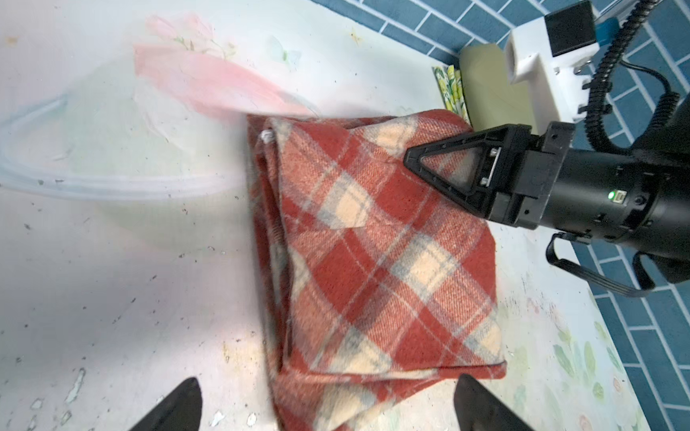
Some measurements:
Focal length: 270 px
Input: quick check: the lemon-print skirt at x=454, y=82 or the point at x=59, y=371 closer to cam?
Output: The point at x=59, y=371 is in front.
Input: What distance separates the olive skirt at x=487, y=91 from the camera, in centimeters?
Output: Approximately 47.6 cm.
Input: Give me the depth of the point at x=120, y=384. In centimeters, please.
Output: I'd estimate 14.8 cm.
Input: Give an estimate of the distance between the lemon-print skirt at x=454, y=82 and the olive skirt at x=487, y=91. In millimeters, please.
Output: Straight line: 59 mm.
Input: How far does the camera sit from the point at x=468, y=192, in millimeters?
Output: I'd say 215 mm.
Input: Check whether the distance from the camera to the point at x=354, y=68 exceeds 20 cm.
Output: Yes.
